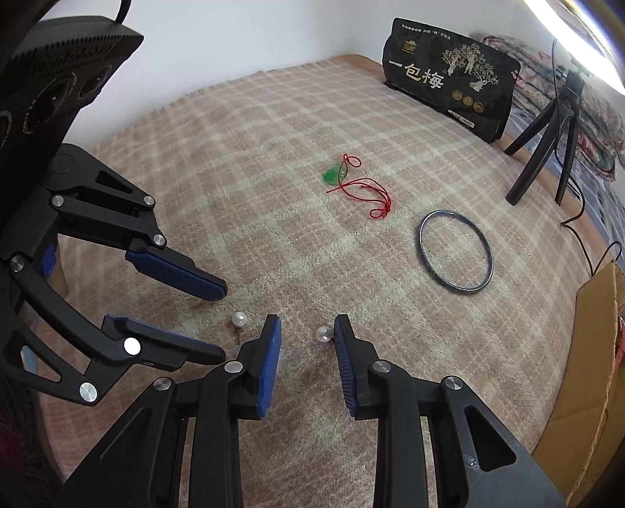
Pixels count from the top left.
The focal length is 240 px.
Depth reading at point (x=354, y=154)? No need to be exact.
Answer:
8 inches.
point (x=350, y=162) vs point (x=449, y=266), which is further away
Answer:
Point (x=350, y=162).
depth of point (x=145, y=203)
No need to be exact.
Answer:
4 inches.
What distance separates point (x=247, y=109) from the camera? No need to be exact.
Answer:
11 inches.
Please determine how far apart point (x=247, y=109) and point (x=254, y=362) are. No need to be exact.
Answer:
12 inches.
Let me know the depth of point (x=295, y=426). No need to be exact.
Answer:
4 inches.
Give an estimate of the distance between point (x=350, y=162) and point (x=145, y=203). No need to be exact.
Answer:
7 inches.
